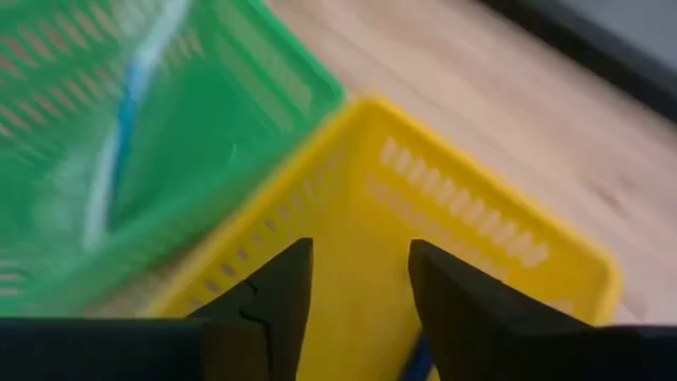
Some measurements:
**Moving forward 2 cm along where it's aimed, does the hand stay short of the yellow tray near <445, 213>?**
yes

